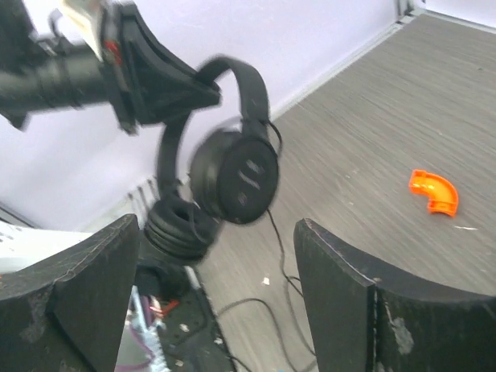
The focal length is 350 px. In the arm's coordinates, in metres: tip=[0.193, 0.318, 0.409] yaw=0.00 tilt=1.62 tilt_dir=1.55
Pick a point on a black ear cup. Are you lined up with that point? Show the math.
Black ear cup: pixel (182, 241)
Spot straight below the gripper: below the image
Gap right in the image ≈ -0.083 m
Gap up in the image ≈ 0.078 m
Image right, in the arm's axes = (cos(yaw), sin(yaw)) = (cos(0.00), sin(0.00)) = (1.000, 0.000)
Image up, in the arm's axes = (-sin(yaw), cos(yaw)) = (0.000, 1.000)
Move = gap right × image right + gap up × image up = -0.083 × (1.000, 0.000) + 0.078 × (0.000, 1.000) = (-0.083, 0.078) m
Goal = tip + move = (0.193, 0.318) + (-0.083, 0.078) = (0.110, 0.396) m
Length of the move = √((-0.083)² + 0.078²) = 0.114 m
Lined up (within 0.02 m)? 0.114 ≥ 0.02, so no
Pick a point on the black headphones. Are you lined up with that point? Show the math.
Black headphones: pixel (235, 162)
Spot straight below the gripper: below the image
Gap right in the image ≈ -0.008 m
Gap up in the image ≈ 0.087 m
Image right, in the arm's axes = (cos(yaw), sin(yaw)) = (cos(0.00), sin(0.00)) = (1.000, 0.000)
Image up, in the arm's axes = (-sin(yaw), cos(yaw)) = (0.000, 1.000)
Move = gap right × image right + gap up × image up = -0.008 × (1.000, 0.000) + 0.087 × (0.000, 1.000) = (-0.008, 0.087) m
Goal = tip + move = (0.193, 0.318) + (-0.008, 0.087) = (0.185, 0.405) m
Length of the move = √((-0.008)² + 0.087²) = 0.087 m
Lined up (within 0.02 m)? 0.087 ≥ 0.02, so no
